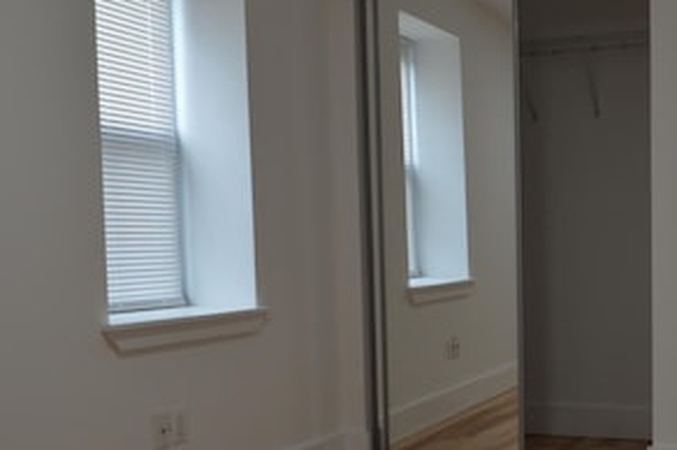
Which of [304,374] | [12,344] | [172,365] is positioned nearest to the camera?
[12,344]

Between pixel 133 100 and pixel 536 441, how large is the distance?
2.33m

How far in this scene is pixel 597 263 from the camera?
15.1 ft

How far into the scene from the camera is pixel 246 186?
3.79m

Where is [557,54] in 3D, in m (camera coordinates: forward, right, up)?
(4.49, 0.96, 0.75)

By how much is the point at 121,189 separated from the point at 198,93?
50 centimetres

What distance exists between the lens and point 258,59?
3.87 meters

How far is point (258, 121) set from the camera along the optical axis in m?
3.86

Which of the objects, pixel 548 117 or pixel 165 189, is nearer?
pixel 165 189

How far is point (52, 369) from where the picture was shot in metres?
2.92

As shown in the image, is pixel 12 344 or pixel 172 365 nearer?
pixel 12 344

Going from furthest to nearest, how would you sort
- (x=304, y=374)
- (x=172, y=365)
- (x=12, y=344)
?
1. (x=304, y=374)
2. (x=172, y=365)
3. (x=12, y=344)

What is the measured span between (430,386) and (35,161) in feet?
6.69

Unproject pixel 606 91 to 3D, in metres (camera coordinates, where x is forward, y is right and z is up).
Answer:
(4.57, 1.20, 0.60)

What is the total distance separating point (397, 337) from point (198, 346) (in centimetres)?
111

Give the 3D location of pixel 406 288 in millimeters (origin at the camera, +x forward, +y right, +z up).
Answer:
(4300, 287, -267)

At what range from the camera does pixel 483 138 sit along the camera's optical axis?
414 cm

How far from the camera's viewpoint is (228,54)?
3.79m

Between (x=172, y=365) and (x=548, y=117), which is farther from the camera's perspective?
(x=548, y=117)

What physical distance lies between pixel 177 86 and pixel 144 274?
70 centimetres

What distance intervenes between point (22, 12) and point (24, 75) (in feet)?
0.55

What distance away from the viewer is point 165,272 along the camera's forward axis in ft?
12.3

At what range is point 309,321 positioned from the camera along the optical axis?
4.14 metres
